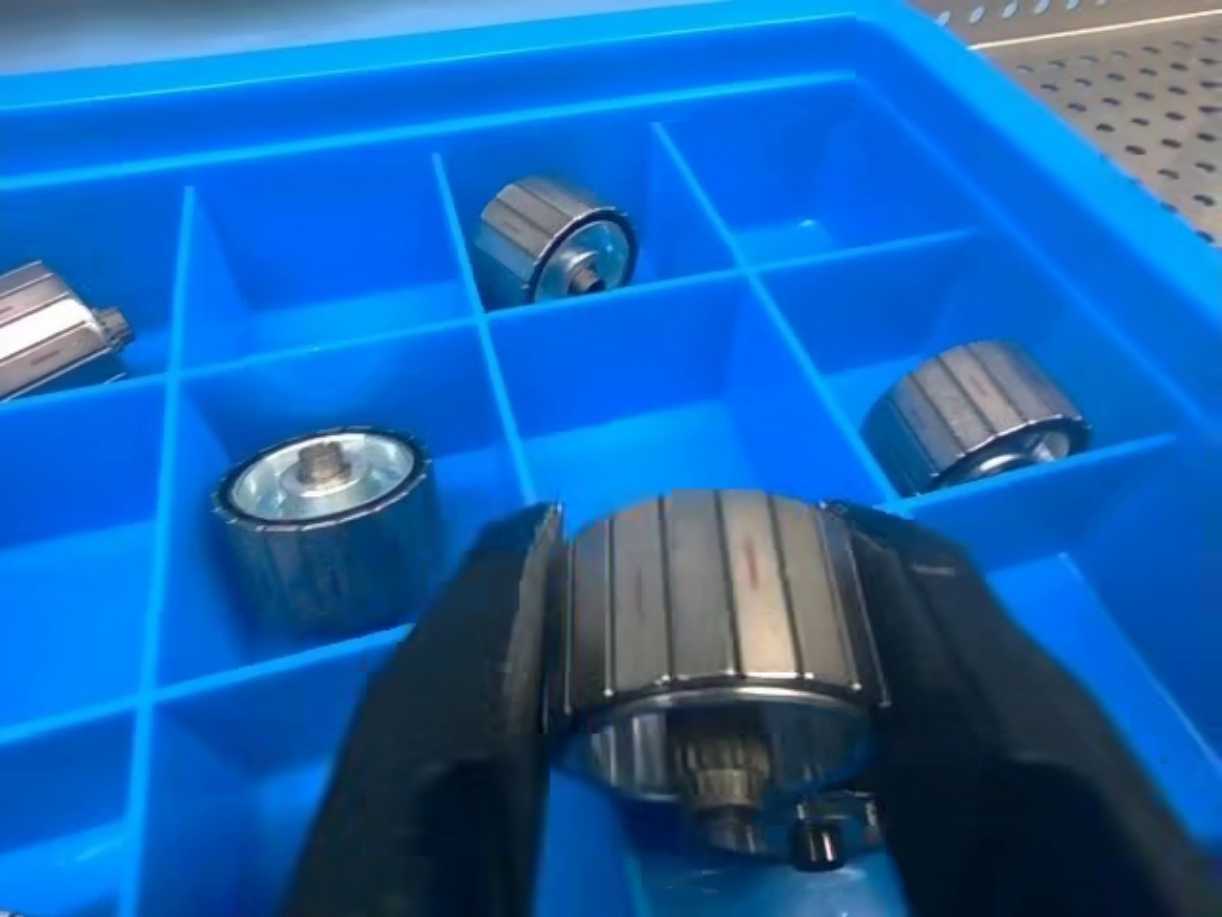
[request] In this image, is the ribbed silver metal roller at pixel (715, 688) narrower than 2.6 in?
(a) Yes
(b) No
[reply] a
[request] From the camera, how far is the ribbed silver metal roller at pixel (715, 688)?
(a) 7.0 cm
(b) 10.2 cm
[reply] a
